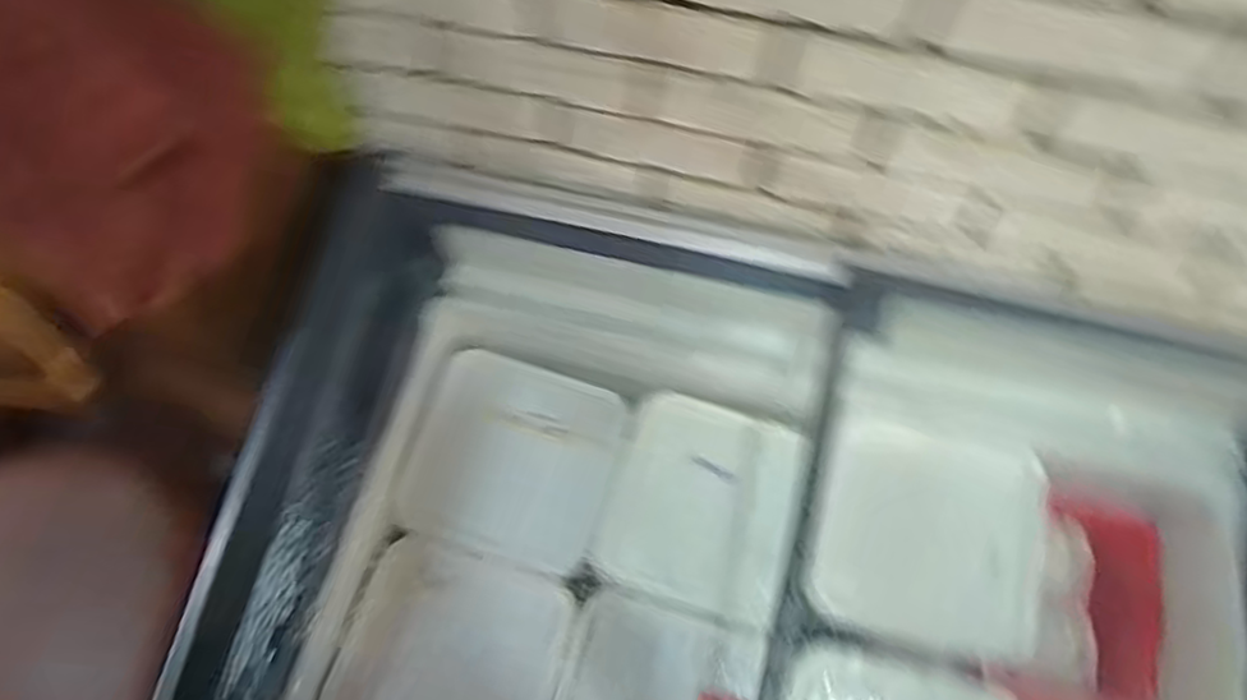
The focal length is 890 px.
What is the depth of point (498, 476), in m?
0.987
